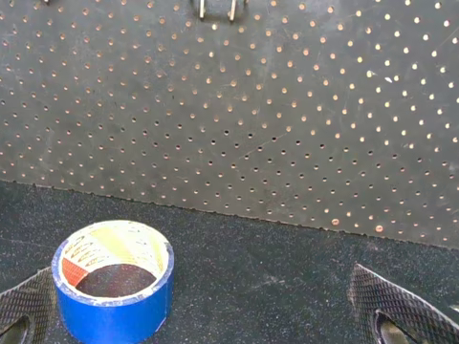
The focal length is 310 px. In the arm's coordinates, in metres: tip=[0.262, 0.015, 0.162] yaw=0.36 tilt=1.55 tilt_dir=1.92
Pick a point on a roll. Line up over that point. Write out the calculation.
Roll: at (114, 286)
Where the gripper would land: below the image
Gap right in the image ≈ -0.065 m
Gap up in the image ≈ 0.120 m
Image right, in the arm's axes = (cos(yaw), sin(yaw)) = (cos(0.36), sin(0.36)) = (0.936, 0.352)
Image up, in the arm's axes = (-sin(yaw), cos(yaw)) = (-0.352, 0.936)
Move = gap right × image right + gap up × image up = -0.065 × (0.936, 0.352) + 0.120 × (-0.352, 0.936) = (-0.103, 0.089) m
Target = tip + move = (0.262, 0.015) + (-0.103, 0.089) = (0.159, 0.104) m
Distance to move = √((-0.103)² + 0.089²) = 0.136 m
Lined up before moving (within 0.02 m)? 0.136 ≥ 0.02, so no
